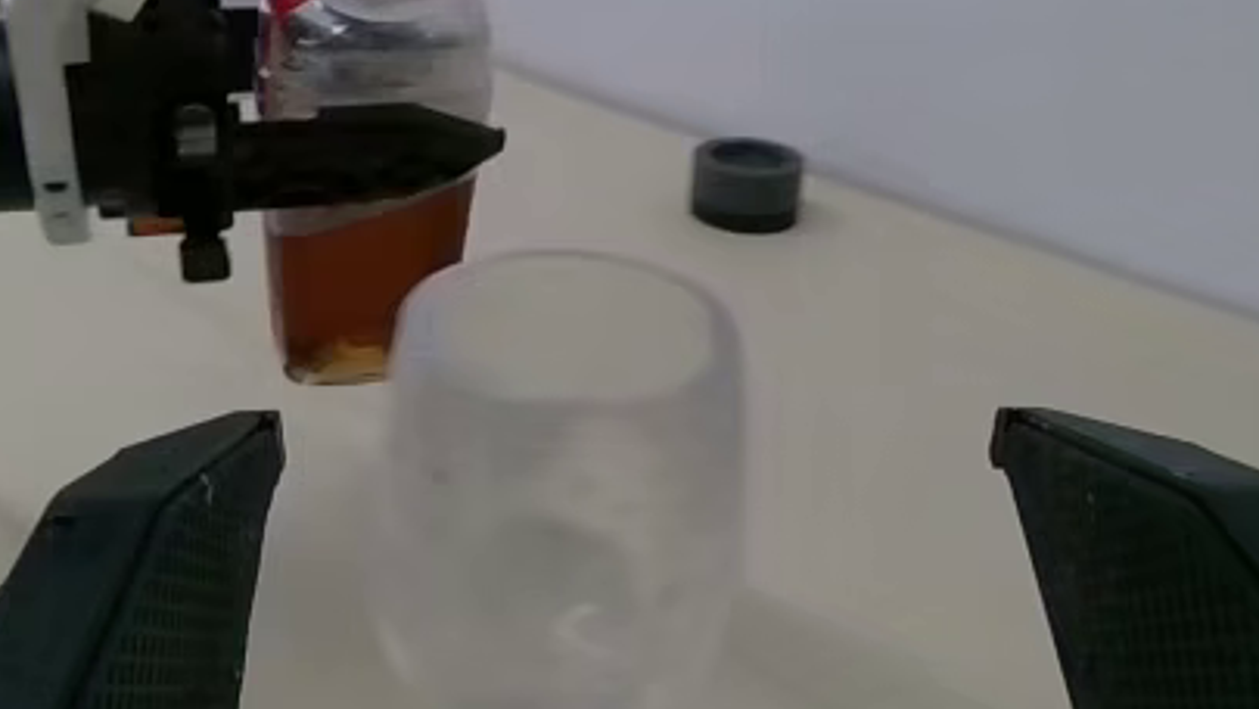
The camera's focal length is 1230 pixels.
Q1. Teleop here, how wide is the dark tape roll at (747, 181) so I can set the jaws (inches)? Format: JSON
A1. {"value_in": 2.4}

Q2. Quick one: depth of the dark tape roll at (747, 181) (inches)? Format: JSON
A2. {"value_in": 26.5}

